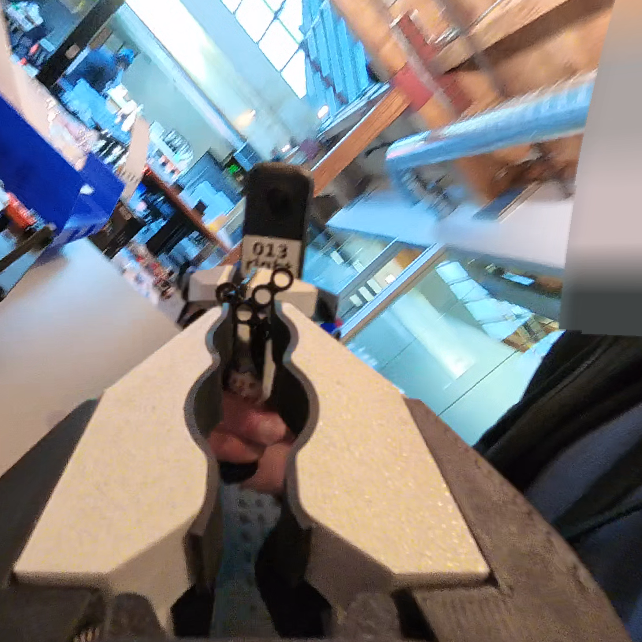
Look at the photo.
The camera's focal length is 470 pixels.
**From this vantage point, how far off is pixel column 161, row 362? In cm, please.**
It's 10.0 centimetres away.

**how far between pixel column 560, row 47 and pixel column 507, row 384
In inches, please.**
It comes to 88.2 inches.

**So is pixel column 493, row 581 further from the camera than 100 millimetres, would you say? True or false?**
false

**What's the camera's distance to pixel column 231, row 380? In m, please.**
Its depth is about 0.247 metres.

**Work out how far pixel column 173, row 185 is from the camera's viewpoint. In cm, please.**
287.1 centimetres or so.

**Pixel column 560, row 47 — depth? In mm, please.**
Roughly 3444 millimetres.

